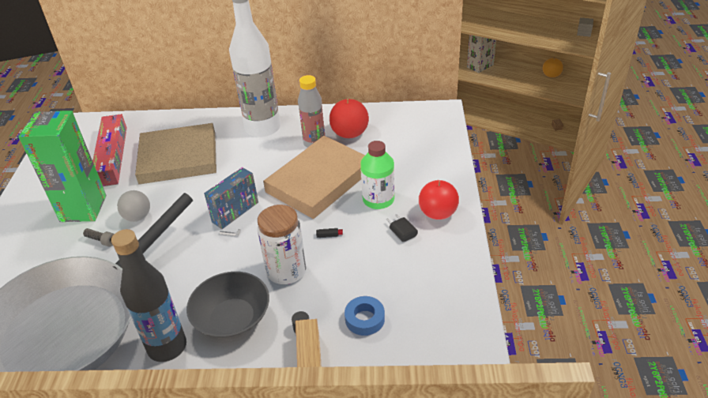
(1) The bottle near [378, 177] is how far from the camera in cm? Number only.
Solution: 115.3
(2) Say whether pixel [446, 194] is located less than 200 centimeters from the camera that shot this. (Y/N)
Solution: Y
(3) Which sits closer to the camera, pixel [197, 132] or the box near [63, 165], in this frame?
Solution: box near [63, 165]
